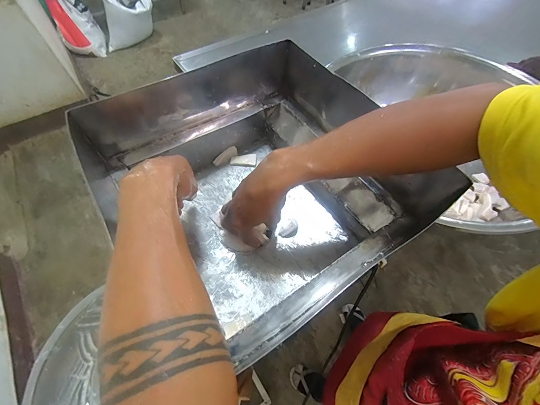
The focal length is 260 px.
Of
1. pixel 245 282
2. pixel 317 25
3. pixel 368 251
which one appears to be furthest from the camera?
pixel 317 25

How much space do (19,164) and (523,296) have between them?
2.531 metres

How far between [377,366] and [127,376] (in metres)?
0.497

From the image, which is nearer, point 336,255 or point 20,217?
point 336,255

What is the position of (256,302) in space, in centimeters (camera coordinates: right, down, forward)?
(-2.1, 15.1, 39.5)

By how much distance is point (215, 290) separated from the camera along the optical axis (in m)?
0.402

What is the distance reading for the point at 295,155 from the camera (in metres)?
0.313

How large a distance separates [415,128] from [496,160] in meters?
0.077

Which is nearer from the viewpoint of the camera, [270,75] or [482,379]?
[482,379]

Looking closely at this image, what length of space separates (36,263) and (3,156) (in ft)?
3.053

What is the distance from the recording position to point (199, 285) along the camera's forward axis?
207 mm

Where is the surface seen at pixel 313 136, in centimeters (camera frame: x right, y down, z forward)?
(7.7, -11.6, 46.2)

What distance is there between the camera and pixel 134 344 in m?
0.158

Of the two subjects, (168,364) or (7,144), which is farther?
(7,144)

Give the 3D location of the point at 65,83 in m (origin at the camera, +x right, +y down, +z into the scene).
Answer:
(-1.421, -0.823, 1.821)

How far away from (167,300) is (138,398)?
0.054 metres

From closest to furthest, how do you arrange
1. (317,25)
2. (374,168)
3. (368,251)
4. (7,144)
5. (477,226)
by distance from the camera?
(374,168) → (368,251) → (477,226) → (317,25) → (7,144)

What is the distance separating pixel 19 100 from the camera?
177.9cm

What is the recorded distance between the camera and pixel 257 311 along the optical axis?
1.270 feet

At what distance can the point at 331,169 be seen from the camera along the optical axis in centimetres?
29.9

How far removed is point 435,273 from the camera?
4.653 ft

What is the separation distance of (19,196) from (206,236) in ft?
6.356

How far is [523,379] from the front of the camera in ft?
0.780
